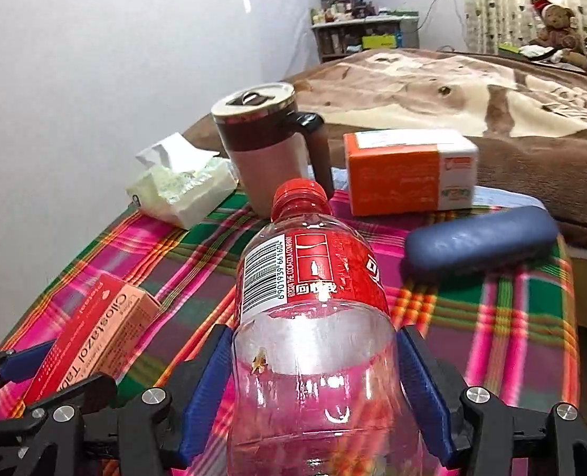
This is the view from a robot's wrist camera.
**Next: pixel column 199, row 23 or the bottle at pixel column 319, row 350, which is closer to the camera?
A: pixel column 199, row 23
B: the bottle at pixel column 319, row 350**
B

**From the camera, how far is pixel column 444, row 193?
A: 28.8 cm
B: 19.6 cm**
A

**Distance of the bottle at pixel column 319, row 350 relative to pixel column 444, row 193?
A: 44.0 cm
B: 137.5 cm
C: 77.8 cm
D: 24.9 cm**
D

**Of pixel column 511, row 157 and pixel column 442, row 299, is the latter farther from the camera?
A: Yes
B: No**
B

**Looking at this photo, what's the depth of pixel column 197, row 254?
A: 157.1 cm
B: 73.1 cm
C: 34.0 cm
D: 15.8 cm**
C

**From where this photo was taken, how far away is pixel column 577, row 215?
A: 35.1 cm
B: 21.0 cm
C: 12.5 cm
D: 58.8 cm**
A

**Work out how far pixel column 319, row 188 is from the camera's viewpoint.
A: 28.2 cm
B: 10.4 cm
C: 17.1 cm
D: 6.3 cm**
C

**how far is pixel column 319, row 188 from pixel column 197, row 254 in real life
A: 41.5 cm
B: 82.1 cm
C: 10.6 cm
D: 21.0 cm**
D

